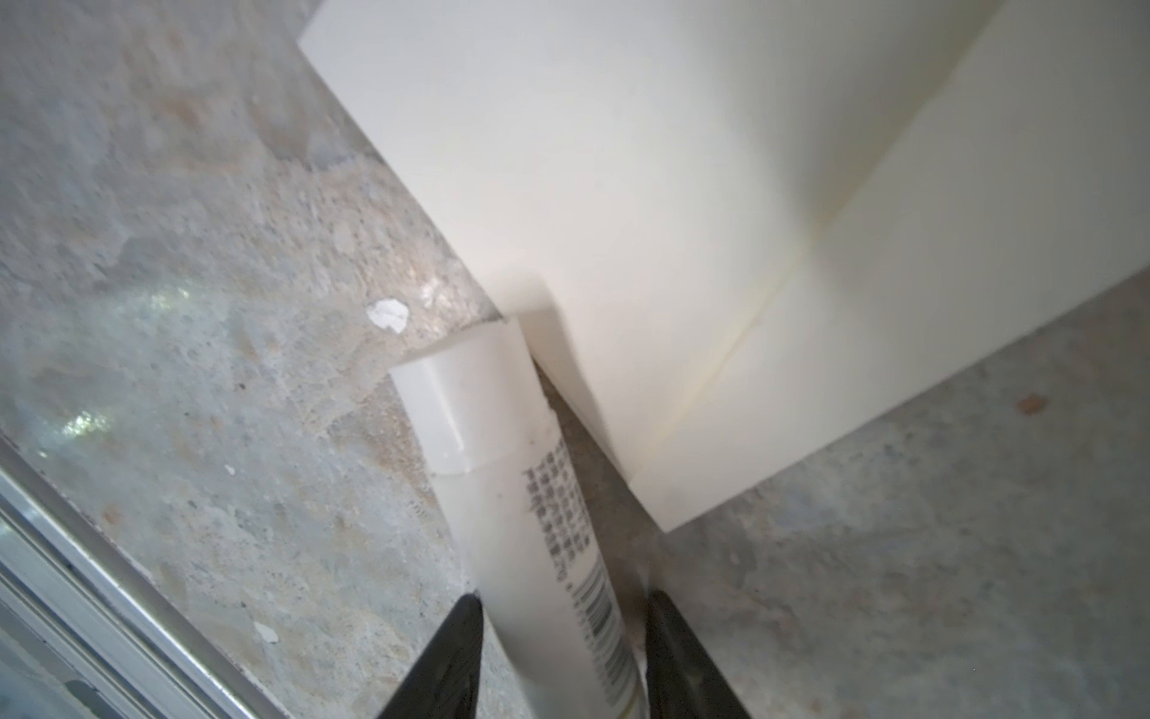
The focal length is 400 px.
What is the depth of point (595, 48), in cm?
6.3
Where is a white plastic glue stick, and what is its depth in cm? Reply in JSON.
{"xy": [533, 575], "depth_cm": 6.8}
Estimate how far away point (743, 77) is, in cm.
6.1
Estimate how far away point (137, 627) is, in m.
0.14
